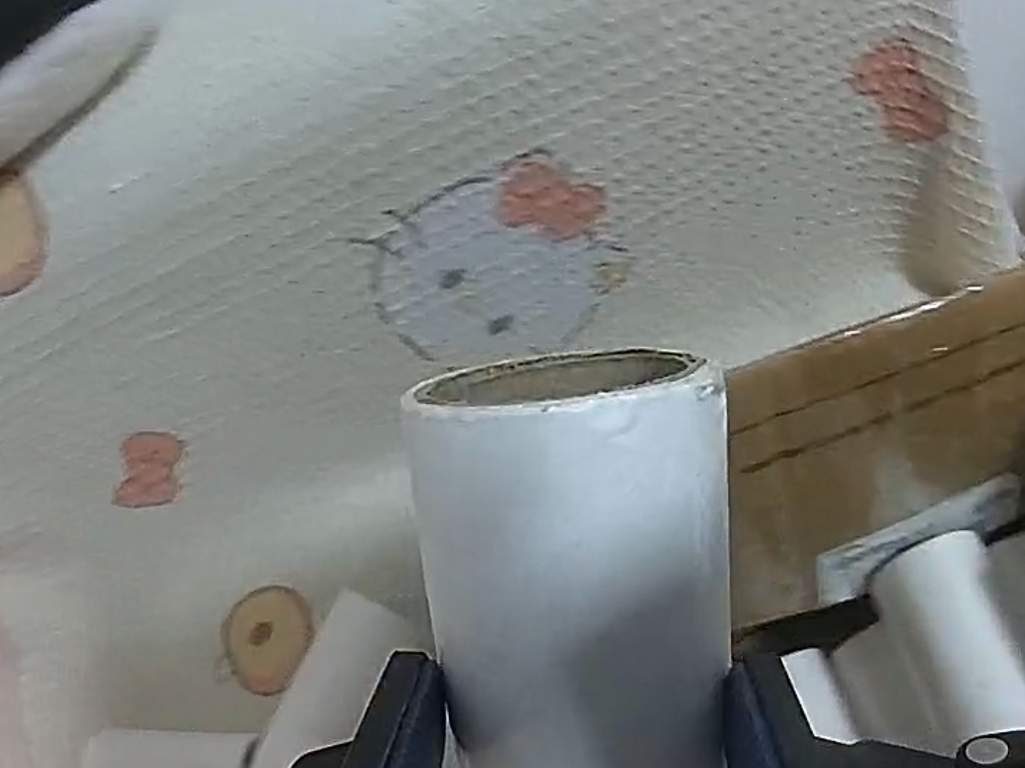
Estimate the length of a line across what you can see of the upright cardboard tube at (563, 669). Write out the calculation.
Real span ~ 3.9 cm
Endpoints: (448, 683), (730, 649)
Span in pixels = sqrt((730 - 448)**2 + (683 - 649)**2) = 284 px
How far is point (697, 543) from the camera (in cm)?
11.2
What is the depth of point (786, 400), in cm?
21.9
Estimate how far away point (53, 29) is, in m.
0.223
